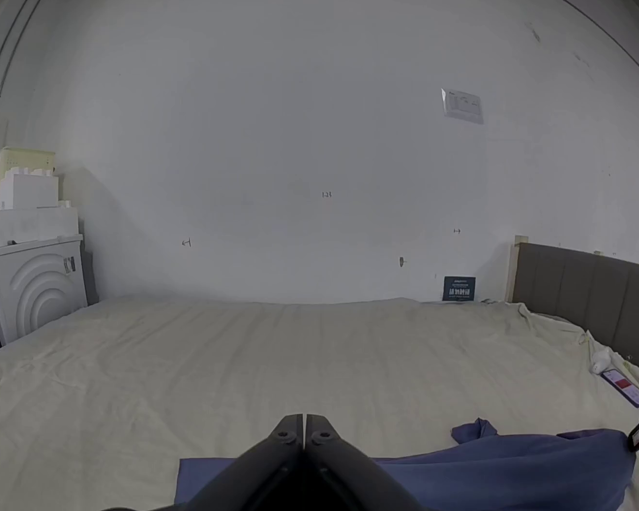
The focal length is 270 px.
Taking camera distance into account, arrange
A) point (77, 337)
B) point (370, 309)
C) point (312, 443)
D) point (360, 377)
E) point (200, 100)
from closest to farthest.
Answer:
1. point (312, 443)
2. point (360, 377)
3. point (77, 337)
4. point (370, 309)
5. point (200, 100)

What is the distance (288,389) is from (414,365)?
297 mm

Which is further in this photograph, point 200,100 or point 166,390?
point 200,100

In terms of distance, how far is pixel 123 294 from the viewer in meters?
1.190

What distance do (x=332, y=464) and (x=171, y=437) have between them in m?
0.395

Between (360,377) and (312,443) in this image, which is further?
(360,377)

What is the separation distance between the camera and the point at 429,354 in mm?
622

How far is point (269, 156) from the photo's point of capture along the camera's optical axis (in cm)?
114.3

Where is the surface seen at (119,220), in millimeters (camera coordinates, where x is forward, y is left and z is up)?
(1155, 1006, 219)

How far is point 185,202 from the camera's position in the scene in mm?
1155

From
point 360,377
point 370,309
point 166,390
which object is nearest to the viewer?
point 166,390

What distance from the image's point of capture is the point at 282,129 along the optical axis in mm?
1132

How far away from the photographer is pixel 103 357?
1.680 ft

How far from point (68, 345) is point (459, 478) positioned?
0.968m

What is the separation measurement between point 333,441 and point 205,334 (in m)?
0.755

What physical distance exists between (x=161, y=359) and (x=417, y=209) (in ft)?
3.671

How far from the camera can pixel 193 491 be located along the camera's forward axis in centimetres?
22.2

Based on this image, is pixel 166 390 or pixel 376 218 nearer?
pixel 166 390

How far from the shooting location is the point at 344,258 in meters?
1.185

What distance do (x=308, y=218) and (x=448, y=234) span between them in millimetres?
637

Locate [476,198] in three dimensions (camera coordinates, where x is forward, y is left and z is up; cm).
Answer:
(116.5, -74.2, 29.2)

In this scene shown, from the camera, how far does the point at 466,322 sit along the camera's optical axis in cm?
86.1

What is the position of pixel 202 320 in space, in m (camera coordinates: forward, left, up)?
(0.851, 0.396, -0.211)
